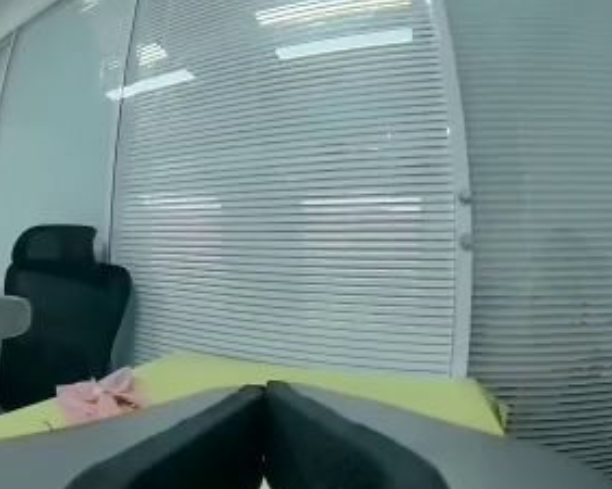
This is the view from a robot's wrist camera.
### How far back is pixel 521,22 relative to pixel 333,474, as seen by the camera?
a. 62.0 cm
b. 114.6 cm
a

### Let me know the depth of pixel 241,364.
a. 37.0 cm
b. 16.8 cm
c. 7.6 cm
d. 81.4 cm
d

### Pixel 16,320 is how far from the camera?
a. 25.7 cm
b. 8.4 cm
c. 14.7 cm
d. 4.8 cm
c

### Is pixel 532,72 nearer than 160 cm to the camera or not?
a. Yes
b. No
a

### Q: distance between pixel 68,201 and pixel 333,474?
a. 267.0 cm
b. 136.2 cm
b

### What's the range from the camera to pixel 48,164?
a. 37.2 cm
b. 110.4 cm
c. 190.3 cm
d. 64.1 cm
b

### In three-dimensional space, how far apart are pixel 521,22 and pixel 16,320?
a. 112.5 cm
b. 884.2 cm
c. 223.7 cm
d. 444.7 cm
a

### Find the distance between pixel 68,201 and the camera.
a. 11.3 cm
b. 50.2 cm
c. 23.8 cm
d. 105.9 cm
d

